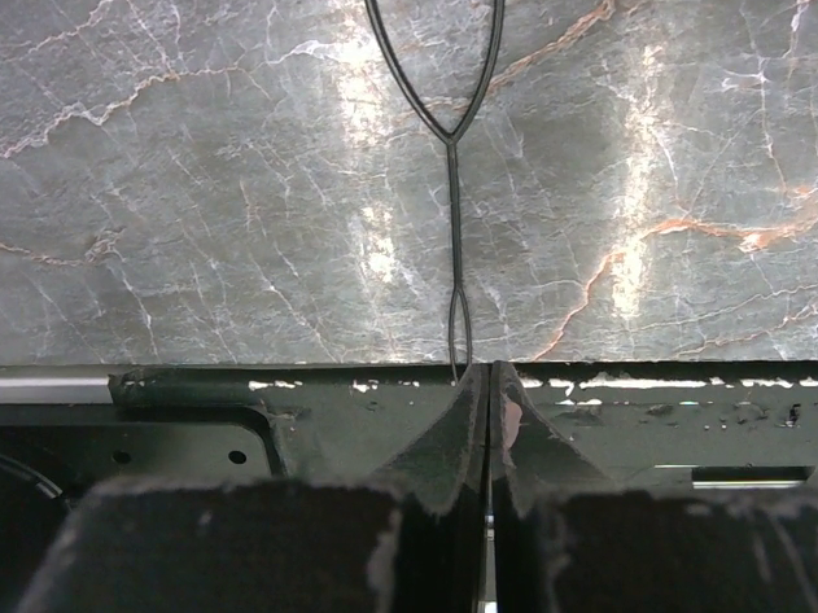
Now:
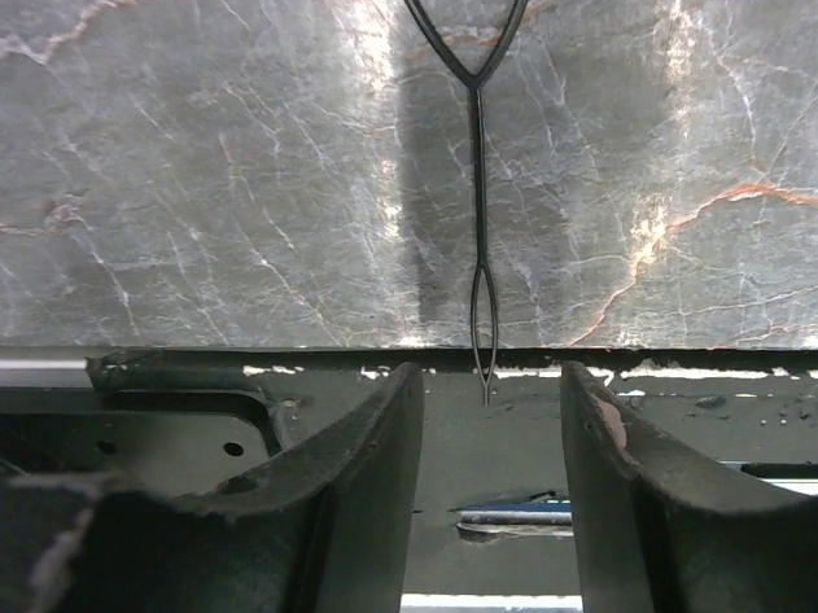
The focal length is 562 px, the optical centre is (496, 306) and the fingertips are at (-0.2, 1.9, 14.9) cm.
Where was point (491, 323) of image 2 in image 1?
[466, 340]
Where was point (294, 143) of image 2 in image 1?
[302, 188]
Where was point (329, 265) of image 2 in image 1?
[328, 290]
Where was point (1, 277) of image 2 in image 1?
[41, 303]
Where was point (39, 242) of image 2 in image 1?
[78, 272]
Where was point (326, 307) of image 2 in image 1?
[324, 327]
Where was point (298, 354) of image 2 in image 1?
[299, 370]
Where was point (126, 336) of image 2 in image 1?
[146, 355]
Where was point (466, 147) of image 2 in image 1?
[443, 191]
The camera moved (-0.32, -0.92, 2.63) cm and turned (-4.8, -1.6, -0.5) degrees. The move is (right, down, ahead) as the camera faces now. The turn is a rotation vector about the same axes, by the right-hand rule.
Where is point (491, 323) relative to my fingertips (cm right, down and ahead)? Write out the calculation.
Same point in image 1: (466, 340)
Lens distortion: small
With the camera's turn undone = (466, 340) rotated by (4.8, 1.6, 0.5) degrees = (482, 293)
Shift in y = 293 - 323 = -30 px
Pixels from centre = 293 - 306 = -13 px
Depth = (focal length * move down - pixels from centre * move ahead) / shift = (562 * (-0.92) - (-13) * 2.63) / (-30) = (-517.04 - (-34.19)) / (-30) = -482.85 / (-30) = 16.1 cm
Right of the camera = (x - centre x) * depth / focal length = (491 - 496) * 16.1 / 562 = -0.1 cm
Down from the camera = (y - centre y) * depth / focal length = (323 - 306) * 16.1 / 562 = 0.5 cm
From the fingertips = (right, down, depth) - fingertips = (-0.1, 0.5, 16.1) - (-0.2, 1.9, 14.9) = (0.1, -1.4, 1.2) cm
Between the fingers? no
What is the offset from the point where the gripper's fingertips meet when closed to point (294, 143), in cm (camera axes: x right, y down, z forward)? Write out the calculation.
Same point in image 1: (302, 188)
Lens distortion: small
With the camera's turn undone = (302, 188) rotated by (4.8, 1.6, 0.5) degrees = (317, 138)
Shift in x = 317 - 294 = 23 px
Pixels from centre = 317 - 496 = -179 px
Depth = (focal length * move right - pixels from centre * move ahead) / shift = (562 * (-0.32) - (-179) * 2.63) / 23 = (-179.84 - (-470.77)) / 23 = 290.93 / 23 = 12.6 cm
Right of the camera = (x - centre x) * depth / focal length = (294 - 496) * 12.6 / 562 = -4.5 cm
Down from the camera = (y - centre y) * depth / focal length = (143 - 306) * 12.6 / 562 = -3.7 cm
From the fingertips = (right, down, depth) - fingertips = (-4.5, -3.7, 12.6) - (-0.2, 1.9, 14.9) = (-4.3, -5.6, -2.3) cm
Between the fingers? no
